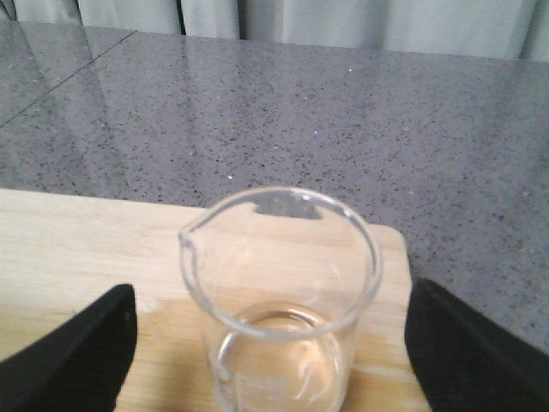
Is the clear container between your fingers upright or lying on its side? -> It is standing upright.
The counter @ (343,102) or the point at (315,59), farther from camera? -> The point at (315,59)
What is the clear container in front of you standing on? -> A light wooden board.
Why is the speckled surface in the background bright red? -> The speckled surface isn't red; it is dark grey.
